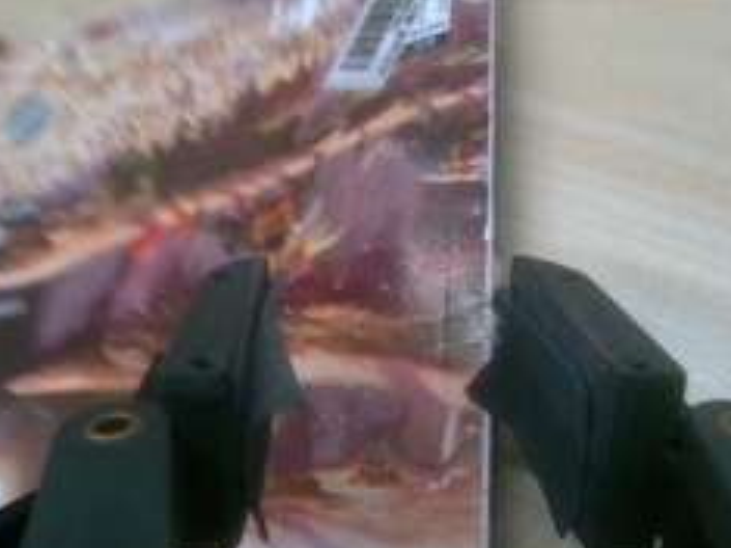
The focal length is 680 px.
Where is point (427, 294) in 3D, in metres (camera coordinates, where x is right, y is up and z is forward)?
(0.010, -0.003, 0.110)

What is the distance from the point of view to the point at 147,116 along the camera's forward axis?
19.9cm

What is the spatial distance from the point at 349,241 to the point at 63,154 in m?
0.13

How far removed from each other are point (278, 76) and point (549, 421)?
0.416 feet

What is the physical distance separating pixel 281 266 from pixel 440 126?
0.04 metres

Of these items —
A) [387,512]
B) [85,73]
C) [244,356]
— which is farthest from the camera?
[85,73]

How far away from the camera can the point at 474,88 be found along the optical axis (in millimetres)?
144

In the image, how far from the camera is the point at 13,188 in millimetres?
216

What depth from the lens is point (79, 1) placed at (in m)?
0.26

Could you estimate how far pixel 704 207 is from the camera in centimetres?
11.8

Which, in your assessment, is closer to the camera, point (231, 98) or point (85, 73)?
point (231, 98)

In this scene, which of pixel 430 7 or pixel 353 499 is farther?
pixel 430 7

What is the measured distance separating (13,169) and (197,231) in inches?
3.86

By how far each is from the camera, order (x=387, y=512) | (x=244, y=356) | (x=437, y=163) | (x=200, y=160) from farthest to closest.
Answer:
(x=200, y=160) > (x=437, y=163) > (x=387, y=512) > (x=244, y=356)

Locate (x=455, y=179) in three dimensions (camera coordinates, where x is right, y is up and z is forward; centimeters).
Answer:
(1.8, 1.9, 13.6)

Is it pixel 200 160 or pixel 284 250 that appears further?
pixel 200 160

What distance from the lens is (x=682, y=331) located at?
0.11 m

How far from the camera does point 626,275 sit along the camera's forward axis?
4.65 inches

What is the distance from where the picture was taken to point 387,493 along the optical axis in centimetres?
11.5

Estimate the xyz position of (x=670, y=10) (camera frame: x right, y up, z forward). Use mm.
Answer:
(60, 52, 135)

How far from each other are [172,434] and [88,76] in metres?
0.19

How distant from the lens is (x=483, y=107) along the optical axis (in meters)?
0.14

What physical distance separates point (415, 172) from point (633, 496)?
0.08 metres
